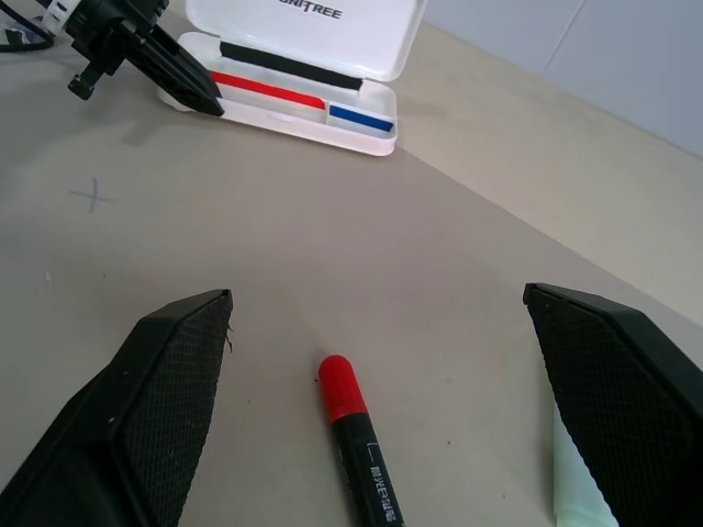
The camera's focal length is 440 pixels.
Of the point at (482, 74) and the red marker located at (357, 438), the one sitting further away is the point at (482, 74).
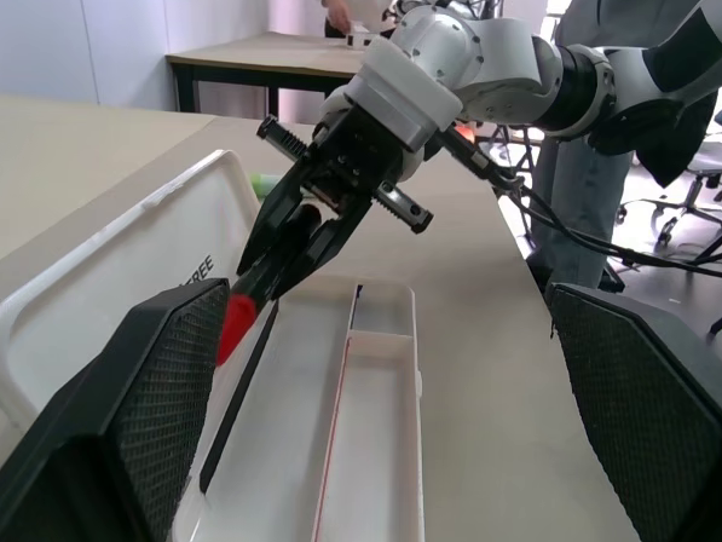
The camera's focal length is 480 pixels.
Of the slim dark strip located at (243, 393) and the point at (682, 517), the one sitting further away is the slim dark strip located at (243, 393).
